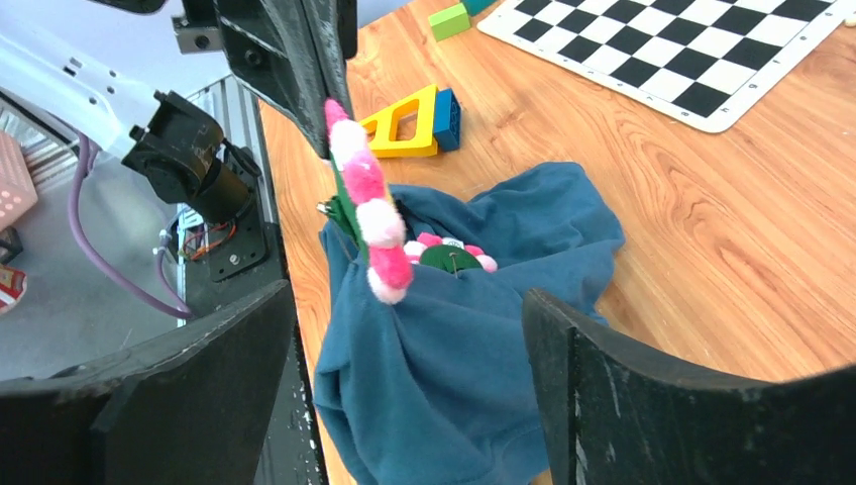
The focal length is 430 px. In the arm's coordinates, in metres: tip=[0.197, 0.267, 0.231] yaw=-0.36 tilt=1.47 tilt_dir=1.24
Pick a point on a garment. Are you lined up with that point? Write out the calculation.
Garment: at (438, 384)
Spot straight below the gripper: (406, 292)
Offset right in the image ≈ -0.013 m, after correcting for the viewing angle (in raw pixels, the point is right of the landing spot)
Offset up in the image ≈ -0.006 m
Image right, in the arm's axes = (cos(yaw), sin(yaw)) = (cos(-0.36), sin(-0.36)) = (0.936, -0.352)
Image up, in the arm's axes = (-sin(yaw), cos(yaw)) = (0.352, 0.936)
Move = offset right * image right + offset up * image up = -0.013 * (0.936, -0.352) + (-0.006) * (0.352, 0.936) = (-0.014, -0.001) m
Goal = tip + move = (0.197, 0.267) + (-0.014, -0.001) = (0.183, 0.266) m
Distance to move = sqrt((-0.014)^2 + (-0.001)^2) = 0.014 m
Lined up (within 0.02 m)? 0.014 < 0.02, so yes
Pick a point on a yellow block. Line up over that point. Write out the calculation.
Yellow block: at (388, 147)
Spot straight below the gripper: (406, 292)
Offset right in the image ≈ -0.091 m
Offset up in the image ≈ 0.281 m
Image right, in the arm's axes = (cos(yaw), sin(yaw)) = (cos(-0.36), sin(-0.36)) = (0.936, -0.352)
Image up, in the arm's axes = (-sin(yaw), cos(yaw)) = (0.352, 0.936)
Move = offset right * image right + offset up * image up = -0.091 * (0.936, -0.352) + 0.281 * (0.352, 0.936) = (0.014, 0.295) m
Goal = tip + move = (0.197, 0.267) + (0.014, 0.295) = (0.211, 0.562) m
Distance to move = sqrt(0.014^2 + 0.295^2) = 0.295 m
Lined up before moving (within 0.02 m)? 0.295 >= 0.02, so no
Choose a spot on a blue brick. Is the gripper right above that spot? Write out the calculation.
Blue brick: at (447, 110)
Spot straight below the gripper: (406, 292)
Offset right in the image ≈ -0.020 m, after correcting for the viewing angle (in raw pixels, the point is right of the landing spot)
Offset up in the image ≈ 0.307 m
Image right, in the arm's axes = (cos(yaw), sin(yaw)) = (cos(-0.36), sin(-0.36)) = (0.936, -0.352)
Image up, in the arm's axes = (-sin(yaw), cos(yaw)) = (0.352, 0.936)
Move = offset right * image right + offset up * image up = -0.020 * (0.936, -0.352) + 0.307 * (0.352, 0.936) = (0.089, 0.294) m
Goal = tip + move = (0.197, 0.267) + (0.089, 0.294) = (0.286, 0.561) m
Distance to move = sqrt(0.089^2 + 0.294^2) = 0.307 m
Lined up (within 0.02 m)? 0.307 >= 0.02, so no
